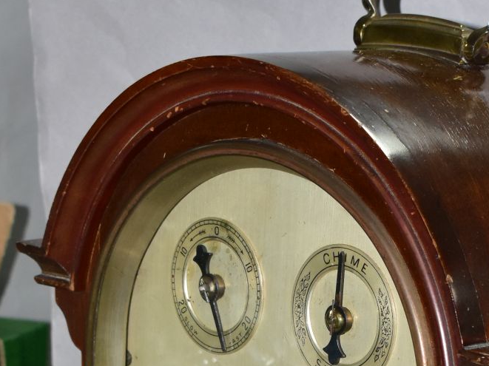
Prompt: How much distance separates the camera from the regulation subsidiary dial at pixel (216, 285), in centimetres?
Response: Approximately 91.0 centimetres.

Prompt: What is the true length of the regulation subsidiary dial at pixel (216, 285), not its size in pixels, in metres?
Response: Approximately 0.048 metres.

